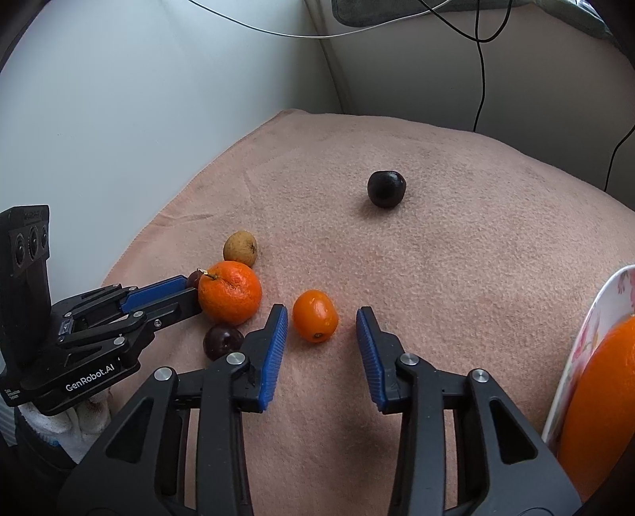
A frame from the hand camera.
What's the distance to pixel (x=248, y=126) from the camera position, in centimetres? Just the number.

30.5

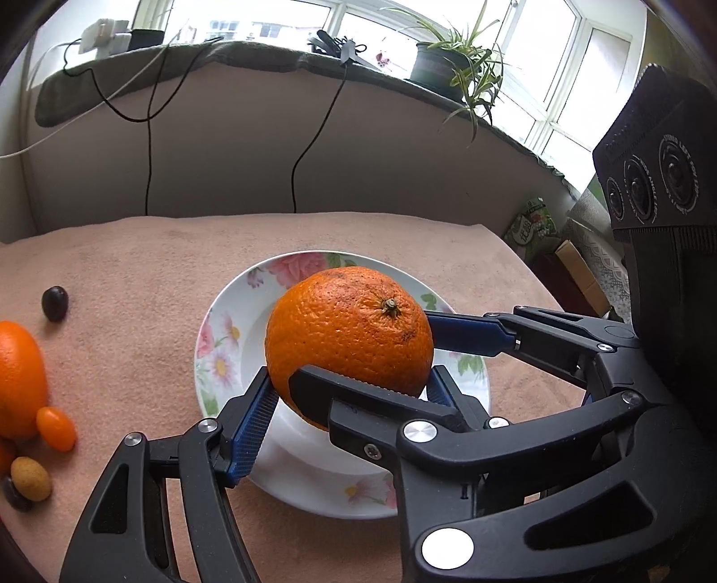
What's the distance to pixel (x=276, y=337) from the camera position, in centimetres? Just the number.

9.7

